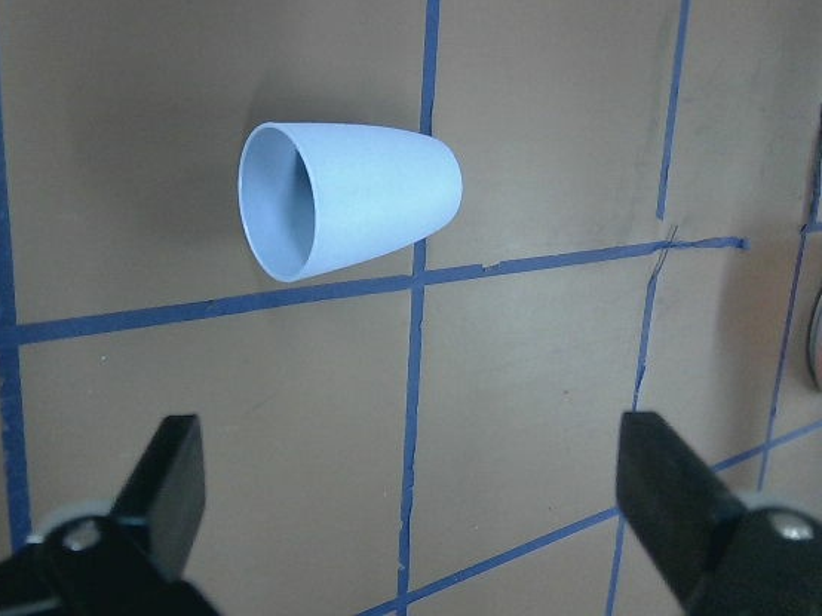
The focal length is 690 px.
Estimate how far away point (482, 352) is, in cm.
49.8
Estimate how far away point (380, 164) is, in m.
0.346
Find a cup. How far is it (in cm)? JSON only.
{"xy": [336, 196], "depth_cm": 32.3}
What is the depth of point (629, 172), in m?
0.543
